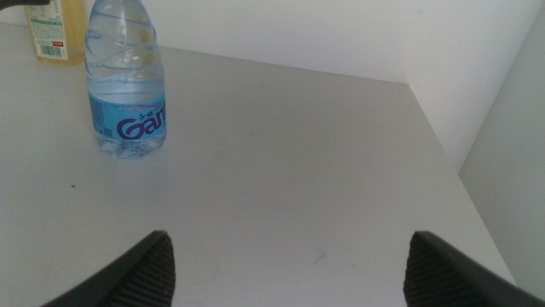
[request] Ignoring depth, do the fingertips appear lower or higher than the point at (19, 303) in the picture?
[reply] higher
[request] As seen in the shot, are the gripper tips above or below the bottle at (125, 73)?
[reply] below
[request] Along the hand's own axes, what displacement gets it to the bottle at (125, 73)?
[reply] left 128 millimeters, up 25 millimeters and forward 220 millimeters
